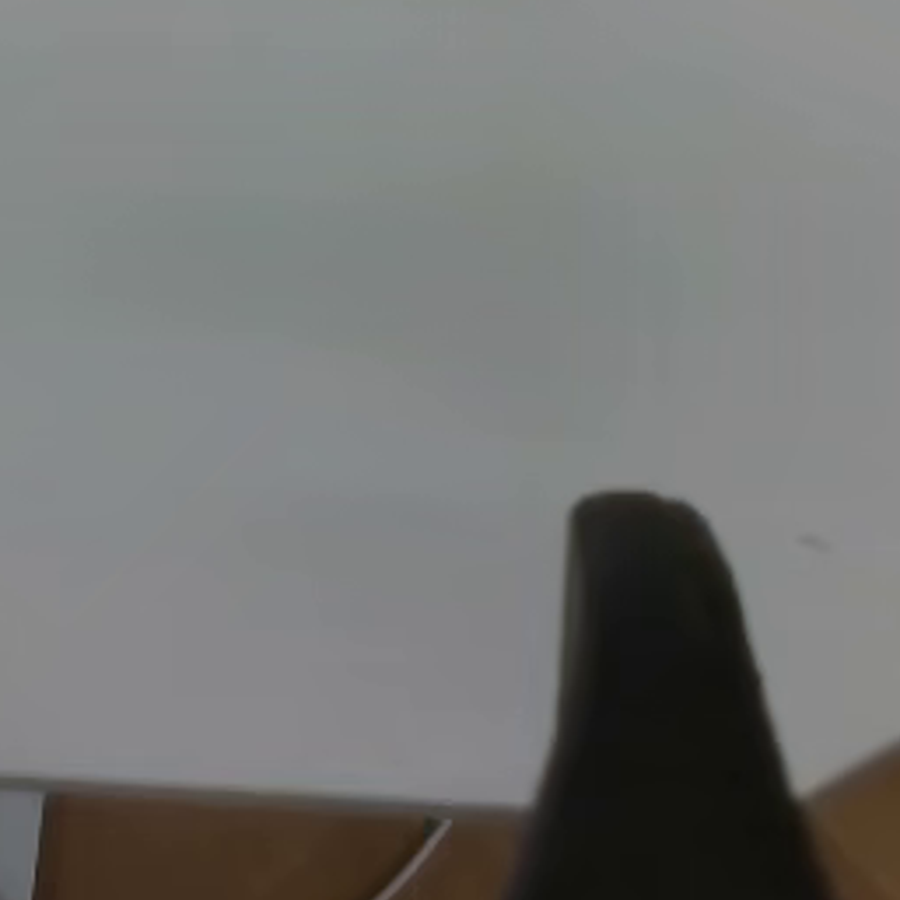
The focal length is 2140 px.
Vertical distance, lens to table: 46.3 centimetres.
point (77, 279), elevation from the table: 0.0 centimetres.
